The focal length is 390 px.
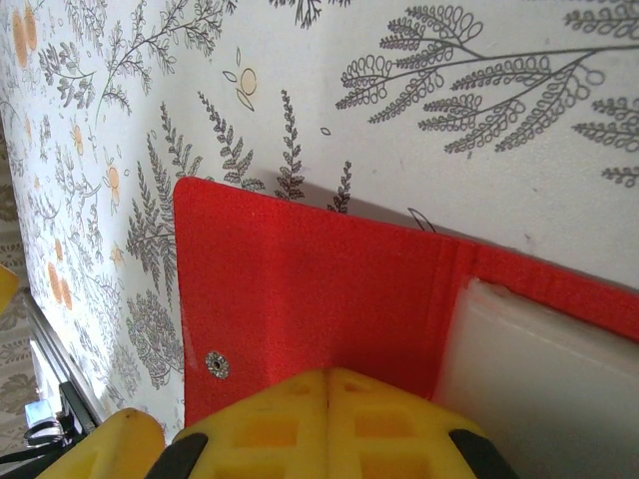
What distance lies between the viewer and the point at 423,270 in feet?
0.25

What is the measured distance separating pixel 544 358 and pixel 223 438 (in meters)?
0.05

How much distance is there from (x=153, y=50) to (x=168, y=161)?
4.2cm

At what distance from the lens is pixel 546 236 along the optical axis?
0.06 m

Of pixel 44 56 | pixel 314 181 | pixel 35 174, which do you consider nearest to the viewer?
pixel 314 181

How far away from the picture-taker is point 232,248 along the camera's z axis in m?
0.11

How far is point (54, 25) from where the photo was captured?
0.23 meters

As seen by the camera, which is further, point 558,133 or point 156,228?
point 156,228

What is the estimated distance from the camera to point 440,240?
73 mm

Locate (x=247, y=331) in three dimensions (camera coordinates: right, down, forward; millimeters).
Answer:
(-22, 27, 115)

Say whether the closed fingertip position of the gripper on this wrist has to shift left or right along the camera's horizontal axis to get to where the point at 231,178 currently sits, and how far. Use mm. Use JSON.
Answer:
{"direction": "left", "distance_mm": 30}

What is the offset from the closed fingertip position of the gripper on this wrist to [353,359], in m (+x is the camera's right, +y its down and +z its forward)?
(0.006, -0.007, -0.002)

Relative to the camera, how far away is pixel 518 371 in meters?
0.06

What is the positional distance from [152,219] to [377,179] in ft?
0.41

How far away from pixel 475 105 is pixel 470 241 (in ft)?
0.08

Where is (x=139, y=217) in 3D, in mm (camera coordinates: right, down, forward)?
(-88, -11, 185)

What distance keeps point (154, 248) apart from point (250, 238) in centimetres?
9.3

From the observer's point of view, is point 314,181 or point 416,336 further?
point 314,181

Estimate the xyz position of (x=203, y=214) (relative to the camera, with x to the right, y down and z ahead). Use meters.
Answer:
(-0.035, -0.007, 0.113)

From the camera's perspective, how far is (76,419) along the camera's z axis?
0.35 metres

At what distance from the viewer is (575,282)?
60 mm

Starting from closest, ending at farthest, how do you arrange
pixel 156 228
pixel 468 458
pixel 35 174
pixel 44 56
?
pixel 468 458, pixel 156 228, pixel 44 56, pixel 35 174

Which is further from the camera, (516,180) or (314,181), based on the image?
(314,181)

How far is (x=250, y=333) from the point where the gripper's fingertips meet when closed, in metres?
0.03

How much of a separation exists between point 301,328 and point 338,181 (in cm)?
3.9

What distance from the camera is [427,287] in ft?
0.25

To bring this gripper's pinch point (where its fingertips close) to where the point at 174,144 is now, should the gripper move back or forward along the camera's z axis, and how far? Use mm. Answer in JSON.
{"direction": "forward", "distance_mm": 55}
